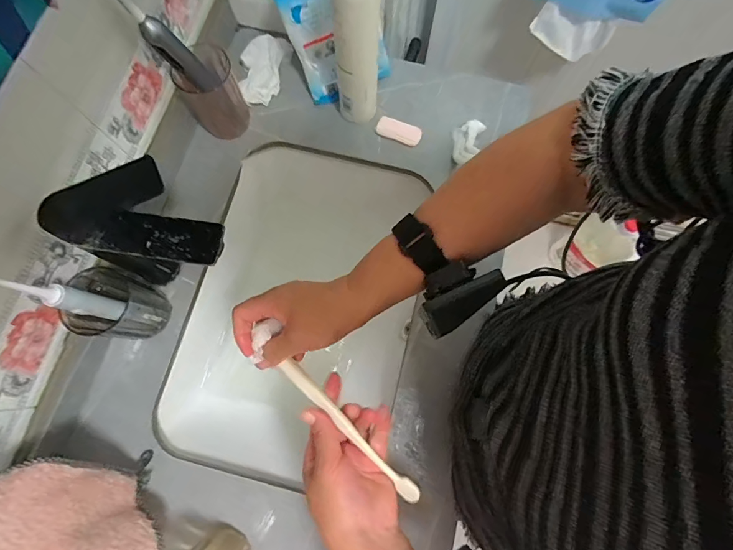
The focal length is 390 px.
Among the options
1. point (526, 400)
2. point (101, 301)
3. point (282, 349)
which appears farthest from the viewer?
point (101, 301)

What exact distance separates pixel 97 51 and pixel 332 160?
28.3 centimetres

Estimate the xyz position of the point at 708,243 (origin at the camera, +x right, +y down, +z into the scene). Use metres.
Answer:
(0.163, -0.015, 0.184)

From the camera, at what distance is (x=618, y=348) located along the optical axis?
0.660 ft

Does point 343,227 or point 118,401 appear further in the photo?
point 343,227

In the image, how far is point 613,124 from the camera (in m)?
0.240

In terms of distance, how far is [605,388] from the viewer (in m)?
0.210

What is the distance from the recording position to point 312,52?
51.9cm

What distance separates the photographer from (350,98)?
1.673 ft

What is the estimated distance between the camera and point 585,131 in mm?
250

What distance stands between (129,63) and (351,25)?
25.3 cm

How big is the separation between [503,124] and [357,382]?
16.73 inches

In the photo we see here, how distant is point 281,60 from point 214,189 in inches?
8.54

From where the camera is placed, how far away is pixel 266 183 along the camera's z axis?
0.564 m

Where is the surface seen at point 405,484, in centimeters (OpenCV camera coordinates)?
(3.4, 18.0, 33.2)

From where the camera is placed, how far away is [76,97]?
0.380 meters

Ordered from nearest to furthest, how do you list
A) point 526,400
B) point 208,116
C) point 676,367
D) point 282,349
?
1. point 676,367
2. point 526,400
3. point 282,349
4. point 208,116

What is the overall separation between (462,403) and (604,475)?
186 millimetres

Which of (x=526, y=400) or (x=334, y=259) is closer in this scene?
(x=526, y=400)

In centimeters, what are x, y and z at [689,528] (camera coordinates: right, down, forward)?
(13.4, 10.5, 16.0)

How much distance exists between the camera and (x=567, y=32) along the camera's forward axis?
61.0 cm

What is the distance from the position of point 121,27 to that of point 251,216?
25.9cm
